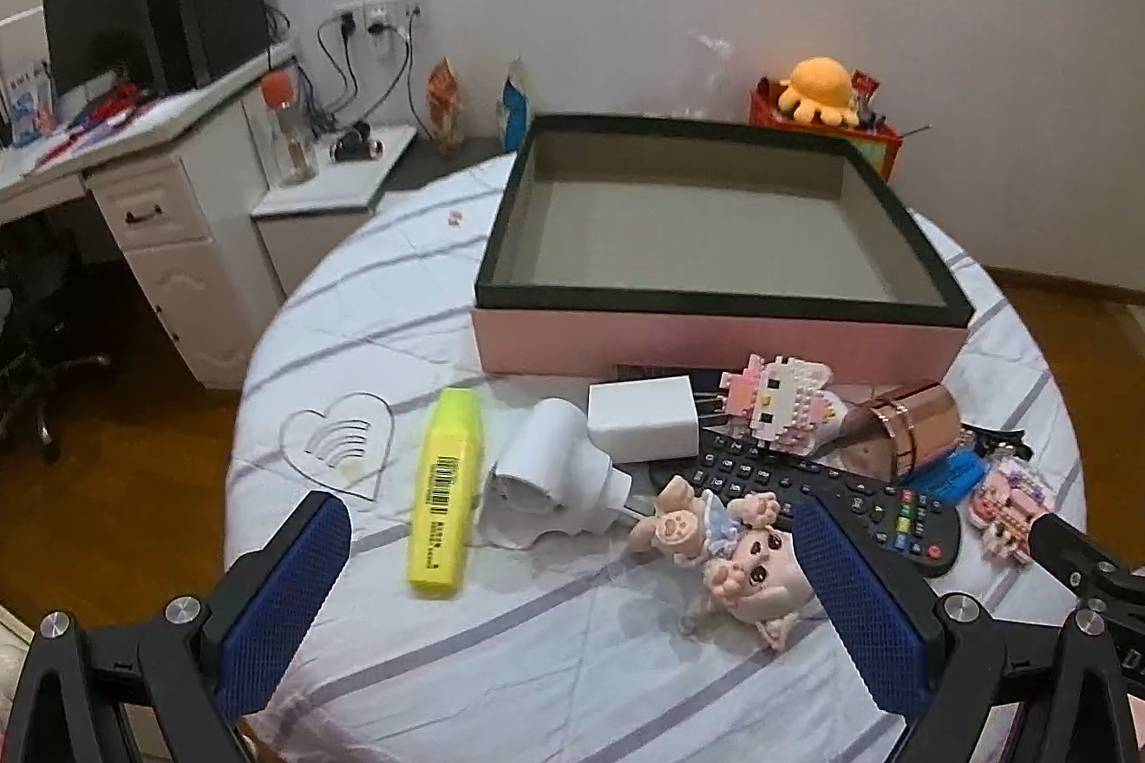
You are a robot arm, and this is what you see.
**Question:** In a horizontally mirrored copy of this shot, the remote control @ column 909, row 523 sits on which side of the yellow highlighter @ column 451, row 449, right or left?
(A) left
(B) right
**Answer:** (A)

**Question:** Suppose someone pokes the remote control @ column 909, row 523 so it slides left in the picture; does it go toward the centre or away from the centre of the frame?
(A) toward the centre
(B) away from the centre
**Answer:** (A)

